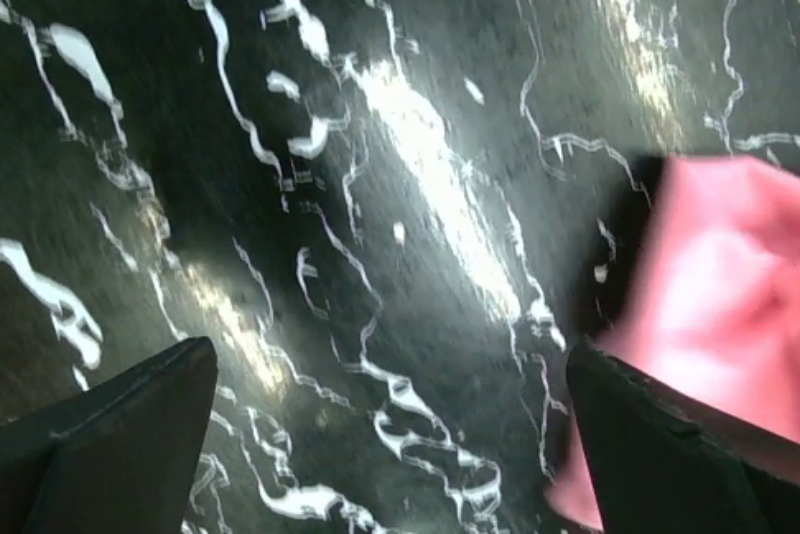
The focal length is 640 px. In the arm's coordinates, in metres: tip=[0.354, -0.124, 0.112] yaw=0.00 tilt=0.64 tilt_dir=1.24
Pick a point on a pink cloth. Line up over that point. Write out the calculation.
Pink cloth: pixel (777, 295)
Where the gripper would land: (333, 259)
Offset right in the image ≈ 0.177 m
Offset up in the image ≈ -0.016 m
Image right, in the arm's axes = (cos(yaw), sin(yaw)) = (cos(0.00), sin(0.00)) = (1.000, 0.000)
Image up, in the arm's axes = (-sin(yaw), cos(yaw)) = (0.000, 1.000)
Move = offset right × image right + offset up × image up = 0.177 × (1.000, 0.000) + (-0.016) × (0.000, 1.000) = (0.177, -0.016) m
Goal = tip + move = (0.354, -0.124) + (0.177, -0.016) = (0.531, -0.140) m
Distance to move = √(0.177² + (-0.016)²) = 0.178 m
Lined up before moving (within 0.02 m)? 0.178 ≥ 0.02, so no
